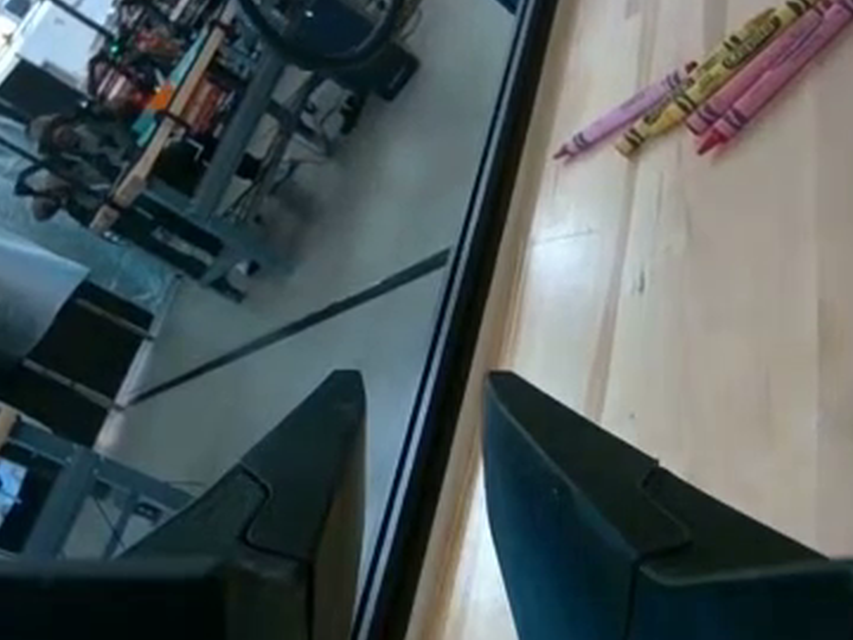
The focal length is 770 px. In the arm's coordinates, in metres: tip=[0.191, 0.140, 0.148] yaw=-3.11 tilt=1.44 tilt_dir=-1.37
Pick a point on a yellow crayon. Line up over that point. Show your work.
Yellow crayon: at (747, 41)
Going straight down, the gripper lands: right of the picture
Error right in the picture ~ 0.083 m, ignoring height (the point only appears left of the landing spot because of the viewpoint)
Error up in the picture ~ 0.271 m
Picture right, in the arm's axes = (cos(yaw), sin(yaw)) = (cos(-3.11), sin(-3.11)) = (-1.000, -0.032)
Picture up, in the arm's axes = (-sin(yaw), cos(yaw)) = (0.032, -1.000)
Move = error right * picture right + error up * picture up = 0.083 * (-1.000, -0.032) + 0.271 * (0.032, -1.000) = (-0.074, -0.274) m
Target = tip + move = (0.191, 0.140) + (-0.074, -0.274) = (0.117, -0.134) m
Distance to move = sqrt((-0.074)**2 + (-0.274)**2) = 0.284 m
Lined up before moving (within 0.02 m)? 0.284 >= 0.02, so no
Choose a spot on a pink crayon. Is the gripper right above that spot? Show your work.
Pink crayon: at (648, 100)
Going straight down, the gripper lands: right of the picture
Error right in the picture ~ 0.034 m, ignoring height (the point only appears left of the landing spot because of the viewpoint)
Error up in the picture ~ 0.303 m
Picture right, in the arm's axes = (cos(yaw), sin(yaw)) = (cos(-3.11), sin(-3.11)) = (-1.000, -0.032)
Picture up, in the arm's axes = (-sin(yaw), cos(yaw)) = (0.032, -1.000)
Move = error right * picture right + error up * picture up = 0.034 * (-1.000, -0.032) + 0.303 * (0.032, -1.000) = (-0.024, -0.304) m
Target = tip + move = (0.191, 0.140) + (-0.024, -0.304) = (0.167, -0.164) m
Distance to move = sqrt((-0.024)**2 + (-0.304)**2) = 0.305 m
Lined up (within 0.02 m)? 0.305 >= 0.02, so no
